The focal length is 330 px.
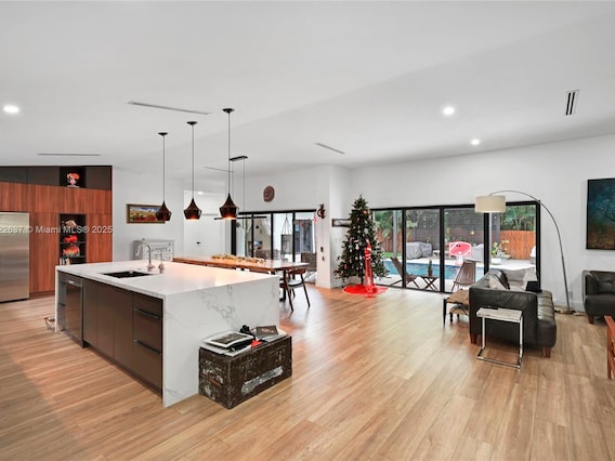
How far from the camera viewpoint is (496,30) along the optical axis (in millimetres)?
2432

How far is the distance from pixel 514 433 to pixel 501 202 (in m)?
3.98

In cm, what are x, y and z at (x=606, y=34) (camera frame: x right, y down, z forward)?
(236, -155, 250)

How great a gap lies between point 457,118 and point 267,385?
413cm

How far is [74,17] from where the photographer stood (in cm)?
222

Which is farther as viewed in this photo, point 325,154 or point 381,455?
point 325,154

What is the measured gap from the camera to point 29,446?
7.59ft

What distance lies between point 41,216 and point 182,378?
6481mm

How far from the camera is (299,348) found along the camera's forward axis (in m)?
4.03

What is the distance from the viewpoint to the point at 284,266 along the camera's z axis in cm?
590

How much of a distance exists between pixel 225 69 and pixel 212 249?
1142cm

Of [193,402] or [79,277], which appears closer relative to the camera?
[193,402]

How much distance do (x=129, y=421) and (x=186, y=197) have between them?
37.3 ft

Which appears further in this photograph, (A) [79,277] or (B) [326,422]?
(A) [79,277]

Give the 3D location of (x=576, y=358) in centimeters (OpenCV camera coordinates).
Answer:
(304, 145, 359)

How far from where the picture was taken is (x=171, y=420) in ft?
8.46

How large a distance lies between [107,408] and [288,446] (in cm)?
158

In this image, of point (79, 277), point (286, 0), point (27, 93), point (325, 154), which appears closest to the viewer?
point (286, 0)

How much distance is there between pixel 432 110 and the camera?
422 centimetres

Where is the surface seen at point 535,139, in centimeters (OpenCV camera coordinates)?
(400, -160, 561)

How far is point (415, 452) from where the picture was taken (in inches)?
84.7

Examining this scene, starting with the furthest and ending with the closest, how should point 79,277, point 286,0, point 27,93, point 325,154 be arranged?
1. point 325,154
2. point 79,277
3. point 27,93
4. point 286,0

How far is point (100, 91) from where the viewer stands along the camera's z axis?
11.3 feet
